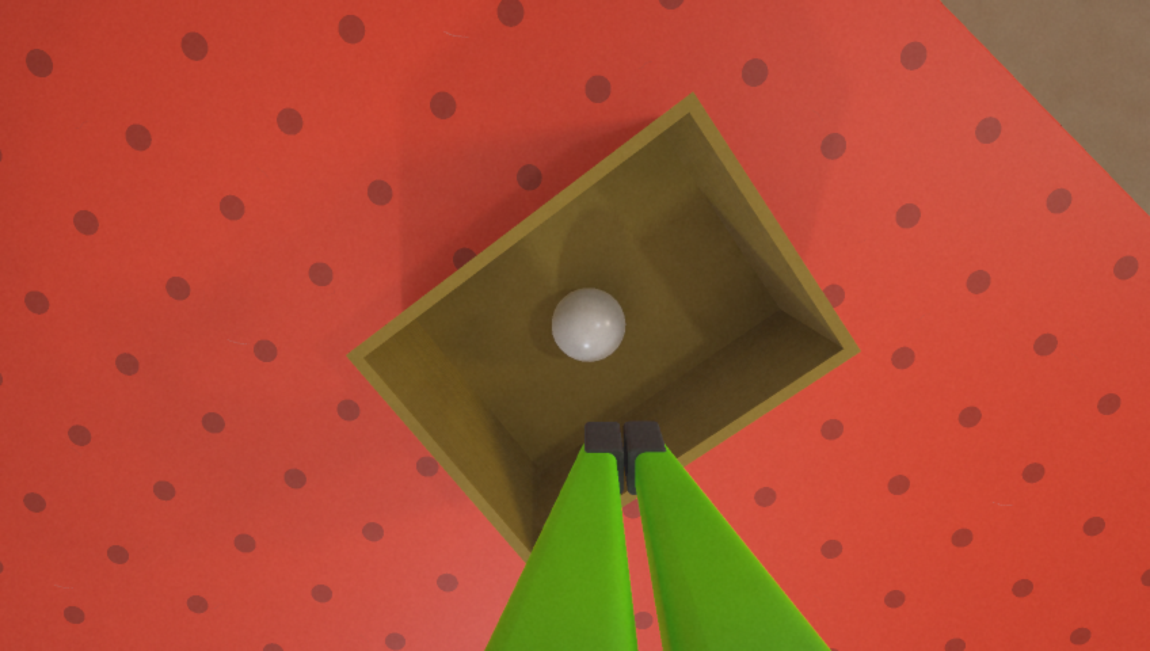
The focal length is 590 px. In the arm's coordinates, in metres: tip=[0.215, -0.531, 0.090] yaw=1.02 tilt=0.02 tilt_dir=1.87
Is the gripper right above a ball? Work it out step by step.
Ball: at (589, 324)
Spot straight below the gripper: (600, 325)
Error right in the picture ~ -0.005 m
Error up in the picture ~ 0.000 m
Picture right, in the arm's axes = (cos(yaw), sin(yaw)) = (cos(1.02), sin(1.02)) = (0.523, 0.852)
Picture up, in the arm's axes = (-sin(yaw), cos(yaw)) = (-0.852, 0.523)
Move = error right * picture right + error up * picture up = -0.005 * (0.523, 0.852) + 0.000 * (-0.852, 0.523) = (-0.003, -0.004) m
Goal = tip + move = (0.215, -0.531) + (-0.003, -0.004) = (0.212, -0.535) m
Distance to move = sqrt((-0.003)**2 + (-0.004)**2) = 0.005 m
Lined up (within 0.02 m)? 0.005 < 0.02, so yes
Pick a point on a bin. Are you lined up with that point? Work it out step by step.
Bin: at (678, 351)
Spot straight below the gripper: (600, 325)
Error right in the picture ~ 0.048 m
Error up in the picture ~ -0.026 m
Picture right, in the arm's axes = (cos(yaw), sin(yaw)) = (cos(1.02), sin(1.02)) = (0.523, 0.852)
Picture up, in the arm's axes = (-sin(yaw), cos(yaw)) = (-0.852, 0.523)
Move = error right * picture right + error up * picture up = 0.048 * (0.523, 0.852) + (-0.026) * (-0.852, 0.523) = (0.047, 0.027) m
Goal = tip + move = (0.215, -0.531) + (0.047, 0.027) = (0.262, -0.504) m
Distance to move = sqrt(0.047**2 + 0.027**2) = 0.054 m
Lined up (within 0.02 m)? 0.054 >= 0.02, so no
